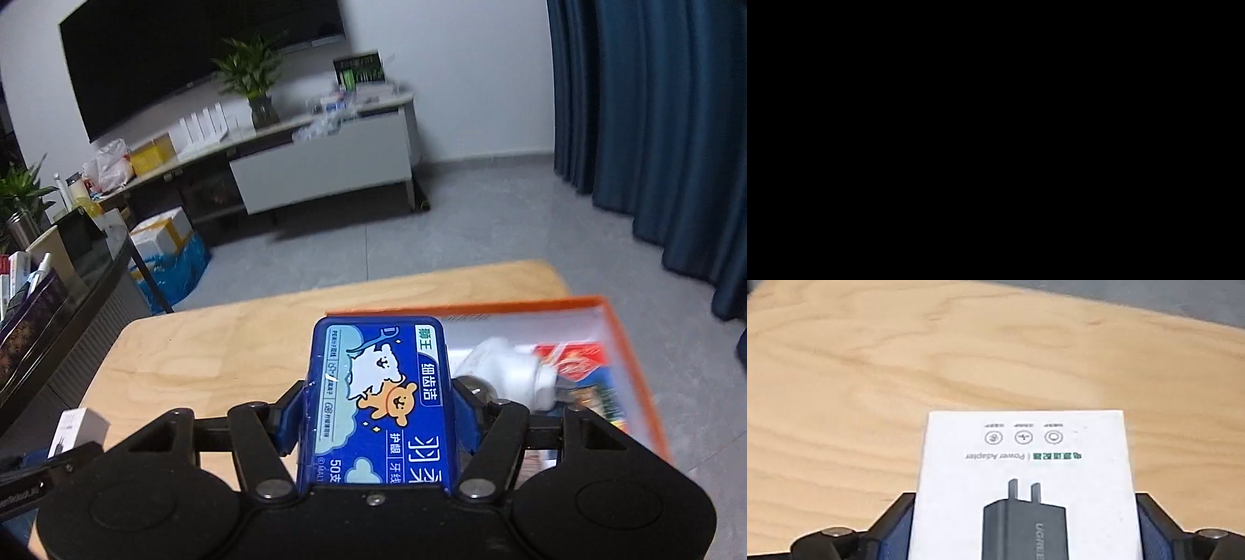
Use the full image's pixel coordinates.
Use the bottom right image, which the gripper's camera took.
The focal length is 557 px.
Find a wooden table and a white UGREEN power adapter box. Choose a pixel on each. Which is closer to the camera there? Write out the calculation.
Wooden table: pixel (850, 378), depth ≈ 30.0 cm
White UGREEN power adapter box: pixel (1026, 535), depth ≈ 12.8 cm
Comparison: 12.8 < 30.0
Answer: white UGREEN power adapter box
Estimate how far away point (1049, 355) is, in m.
0.352
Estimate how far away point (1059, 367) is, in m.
0.345
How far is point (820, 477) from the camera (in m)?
0.245
